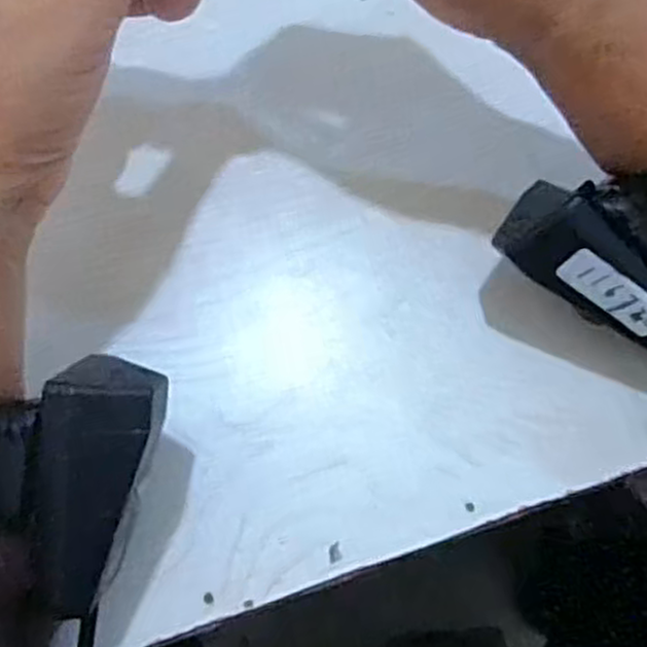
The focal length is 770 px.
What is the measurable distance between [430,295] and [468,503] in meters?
0.076

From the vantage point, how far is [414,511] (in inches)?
10.96

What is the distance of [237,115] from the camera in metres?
0.314

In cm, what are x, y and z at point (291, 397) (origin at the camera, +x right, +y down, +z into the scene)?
(-1.2, 2.6, 28.6)

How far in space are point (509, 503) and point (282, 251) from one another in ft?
0.399

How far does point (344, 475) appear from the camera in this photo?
0.280m

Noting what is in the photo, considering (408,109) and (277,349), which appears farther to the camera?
(408,109)

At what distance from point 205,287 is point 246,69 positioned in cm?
9.9

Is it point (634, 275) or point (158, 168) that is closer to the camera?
point (634, 275)

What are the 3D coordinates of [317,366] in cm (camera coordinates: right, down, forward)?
(-0.3, 1.5, 28.9)

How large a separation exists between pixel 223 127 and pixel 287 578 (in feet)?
0.578

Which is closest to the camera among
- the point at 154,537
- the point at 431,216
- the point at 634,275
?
the point at 634,275

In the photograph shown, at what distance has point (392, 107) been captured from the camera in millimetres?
318

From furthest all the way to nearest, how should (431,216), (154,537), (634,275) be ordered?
(431,216) → (154,537) → (634,275)

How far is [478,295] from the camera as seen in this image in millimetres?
298

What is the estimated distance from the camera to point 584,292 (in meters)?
0.256

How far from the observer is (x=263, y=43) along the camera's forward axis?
0.321m

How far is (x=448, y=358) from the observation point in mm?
293

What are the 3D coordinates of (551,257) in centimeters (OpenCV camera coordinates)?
(7.3, -2.2, 25.2)

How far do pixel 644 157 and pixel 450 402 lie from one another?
109 mm

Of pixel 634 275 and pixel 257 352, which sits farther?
pixel 257 352

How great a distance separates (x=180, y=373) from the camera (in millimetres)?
282

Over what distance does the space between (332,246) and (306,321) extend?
32 millimetres
